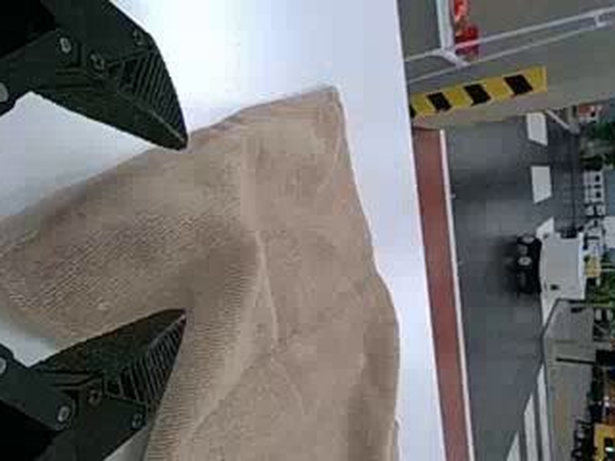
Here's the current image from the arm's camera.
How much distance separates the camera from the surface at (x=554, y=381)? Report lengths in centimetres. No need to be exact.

602 centimetres

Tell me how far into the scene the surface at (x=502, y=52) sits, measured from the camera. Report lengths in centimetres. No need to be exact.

179 centimetres

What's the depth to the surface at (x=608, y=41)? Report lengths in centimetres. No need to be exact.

157 centimetres

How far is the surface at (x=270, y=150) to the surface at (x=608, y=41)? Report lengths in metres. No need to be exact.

1.89 metres

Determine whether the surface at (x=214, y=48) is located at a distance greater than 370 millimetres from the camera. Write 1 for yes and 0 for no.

0

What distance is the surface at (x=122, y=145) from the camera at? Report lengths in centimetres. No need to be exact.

24 centimetres

